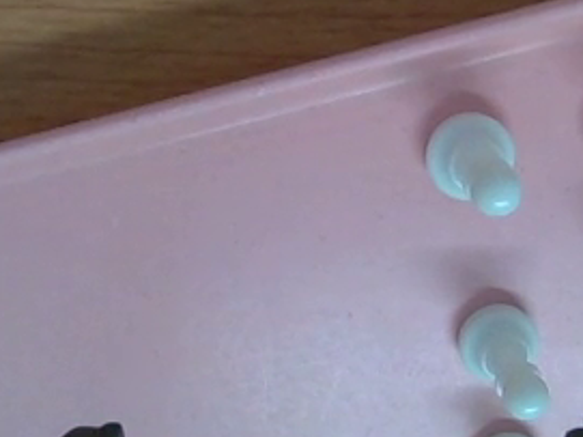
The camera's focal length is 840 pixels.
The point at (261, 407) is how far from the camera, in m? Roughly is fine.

0.17

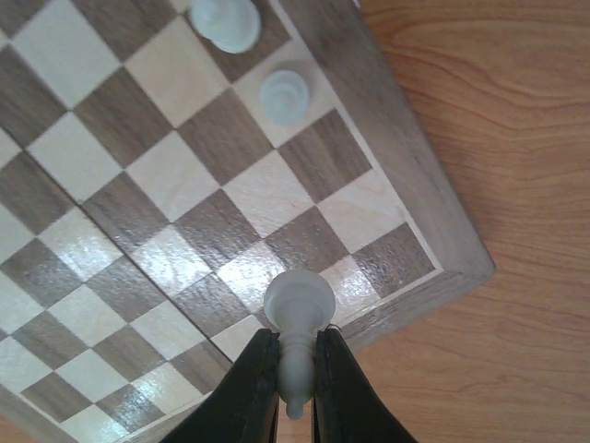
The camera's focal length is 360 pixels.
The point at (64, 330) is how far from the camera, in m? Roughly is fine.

0.19

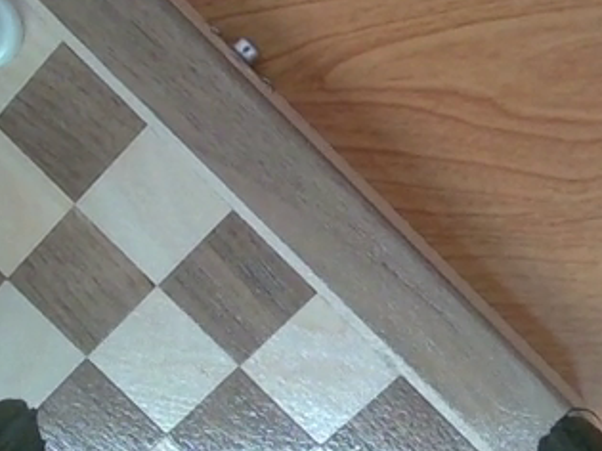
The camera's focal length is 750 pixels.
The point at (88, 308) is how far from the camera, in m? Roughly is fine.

0.20

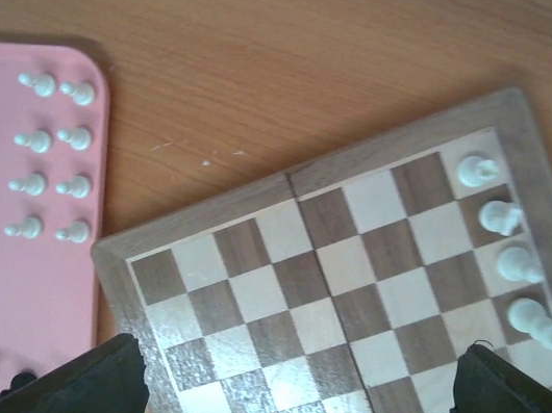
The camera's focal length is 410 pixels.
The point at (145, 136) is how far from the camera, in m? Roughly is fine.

0.29

